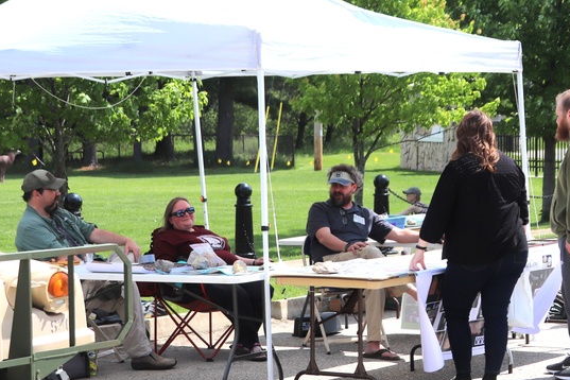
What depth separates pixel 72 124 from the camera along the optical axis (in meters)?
16.7

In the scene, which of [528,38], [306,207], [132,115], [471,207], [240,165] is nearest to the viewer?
[471,207]

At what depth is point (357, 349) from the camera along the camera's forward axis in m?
10.5

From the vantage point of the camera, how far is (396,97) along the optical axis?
19499mm

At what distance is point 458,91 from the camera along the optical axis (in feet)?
64.9

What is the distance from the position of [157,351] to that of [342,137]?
162 feet

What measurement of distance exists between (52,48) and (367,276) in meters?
2.92

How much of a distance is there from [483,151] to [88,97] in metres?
8.49

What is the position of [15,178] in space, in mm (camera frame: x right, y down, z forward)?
(-8762, -355, 42451)

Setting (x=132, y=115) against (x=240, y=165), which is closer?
(x=132, y=115)

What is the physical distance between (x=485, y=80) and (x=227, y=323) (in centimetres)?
1024

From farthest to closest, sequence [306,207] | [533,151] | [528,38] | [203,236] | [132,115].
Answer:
1. [533,151]
2. [306,207]
3. [528,38]
4. [132,115]
5. [203,236]

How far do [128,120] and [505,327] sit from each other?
29.6 feet

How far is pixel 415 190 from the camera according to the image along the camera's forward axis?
546 inches

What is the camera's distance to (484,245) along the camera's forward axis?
8291 millimetres

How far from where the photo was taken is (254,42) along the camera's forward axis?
330 inches

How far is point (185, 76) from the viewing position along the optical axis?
13.2 m

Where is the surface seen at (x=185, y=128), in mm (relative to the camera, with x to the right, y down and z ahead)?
(-4431, -2707, 57898)

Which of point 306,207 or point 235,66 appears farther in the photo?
point 306,207

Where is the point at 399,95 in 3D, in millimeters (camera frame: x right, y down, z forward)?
(1724, -1427, 19483)

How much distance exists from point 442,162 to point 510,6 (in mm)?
23139

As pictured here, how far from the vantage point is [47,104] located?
629 inches

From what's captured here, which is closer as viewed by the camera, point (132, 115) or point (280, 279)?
point (280, 279)
